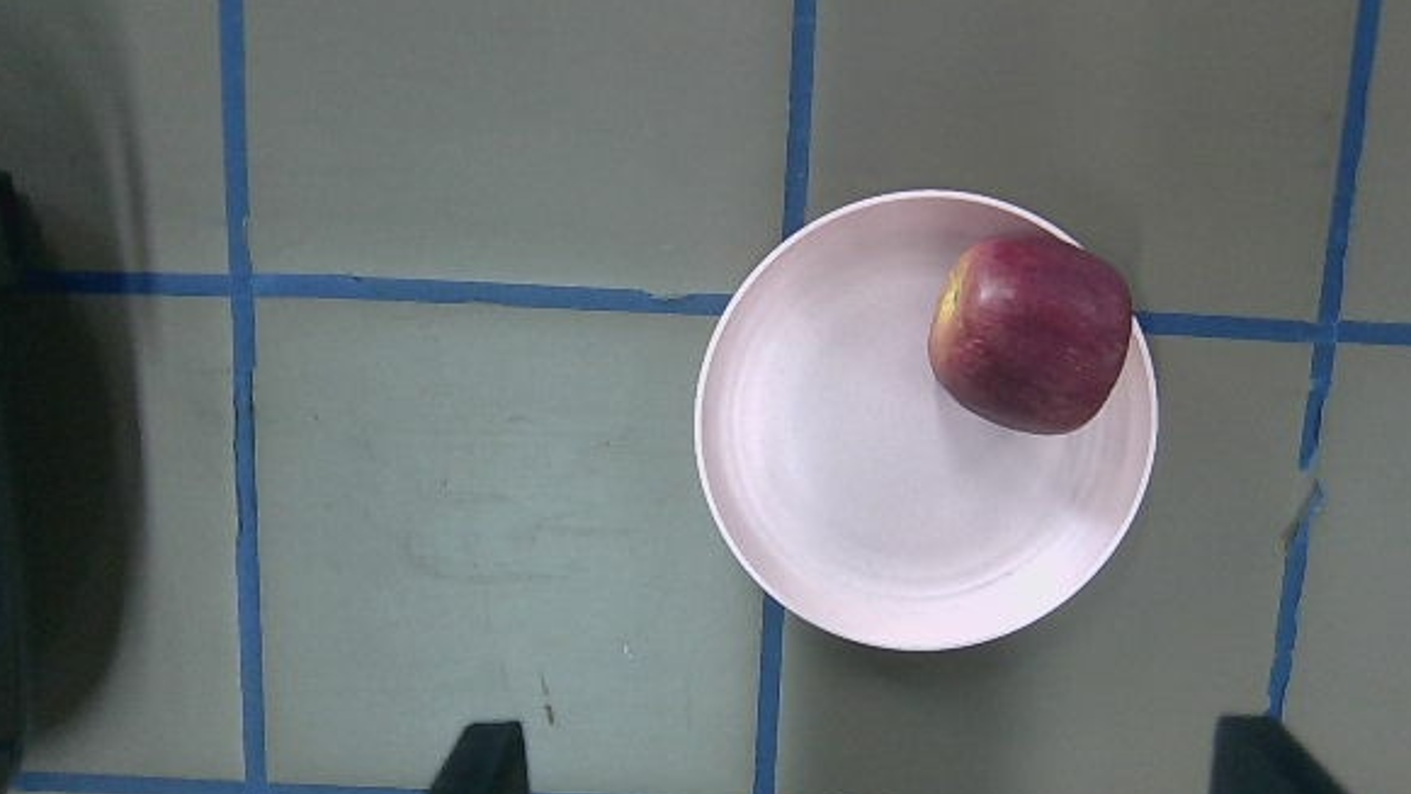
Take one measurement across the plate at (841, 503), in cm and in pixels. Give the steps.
Physical size ≈ 19.8 cm
Edges: (780, 243), (1062, 602)
Apparent size = √((1062 − 780)² + (602 − 243)²) = 457 px
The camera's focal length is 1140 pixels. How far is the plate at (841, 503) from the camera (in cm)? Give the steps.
Depth = focal length × physical size ÷ apparent size = 1140 × 19.8 ÷ 457 = 49.4 cm
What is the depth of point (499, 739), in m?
0.136
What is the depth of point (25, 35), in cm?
47.3
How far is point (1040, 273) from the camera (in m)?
0.429
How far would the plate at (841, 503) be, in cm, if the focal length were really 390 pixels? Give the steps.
Depth = focal length × physical size ÷ apparent size = 390 × 19.8 ÷ 457 = 16.9 cm
